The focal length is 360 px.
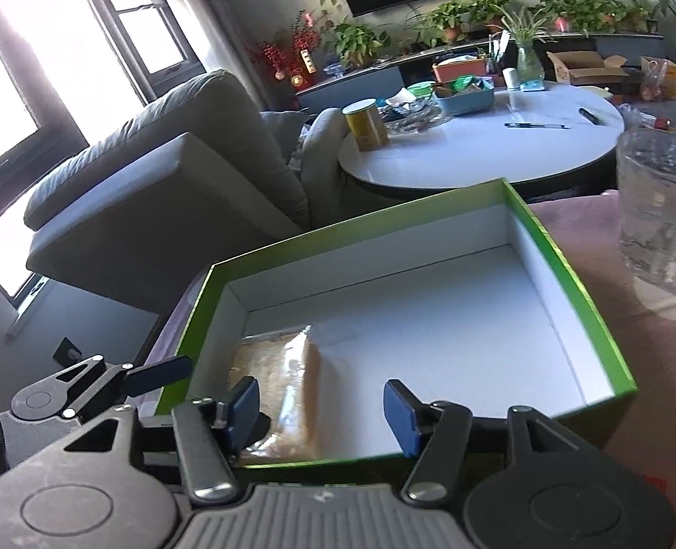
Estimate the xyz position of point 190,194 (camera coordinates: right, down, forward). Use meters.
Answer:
(-0.208, -0.117, 0.481)

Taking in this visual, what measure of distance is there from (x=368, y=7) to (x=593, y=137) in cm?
197.2

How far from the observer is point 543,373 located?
0.694 ft

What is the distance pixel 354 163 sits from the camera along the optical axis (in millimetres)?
861

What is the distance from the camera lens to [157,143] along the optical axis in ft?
1.671

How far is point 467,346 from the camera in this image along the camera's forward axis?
255mm

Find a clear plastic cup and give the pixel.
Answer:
(660, 207)

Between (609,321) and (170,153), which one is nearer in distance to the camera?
(609,321)

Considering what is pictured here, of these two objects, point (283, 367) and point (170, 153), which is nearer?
point (283, 367)

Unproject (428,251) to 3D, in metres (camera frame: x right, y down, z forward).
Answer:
(0.082, -0.021, 0.322)

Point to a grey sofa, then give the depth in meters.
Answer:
[160,178], 0.449 meters

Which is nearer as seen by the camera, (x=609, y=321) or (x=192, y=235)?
(x=609, y=321)

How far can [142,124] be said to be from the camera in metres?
0.508

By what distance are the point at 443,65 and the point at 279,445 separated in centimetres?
117.9

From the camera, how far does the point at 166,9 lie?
1.663 metres

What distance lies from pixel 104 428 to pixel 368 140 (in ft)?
2.959

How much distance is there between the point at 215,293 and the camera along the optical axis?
0.328 metres

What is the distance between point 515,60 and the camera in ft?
3.125

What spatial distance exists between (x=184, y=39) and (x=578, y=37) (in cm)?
247.4

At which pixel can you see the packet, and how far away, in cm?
(287, 389), 25.0 cm
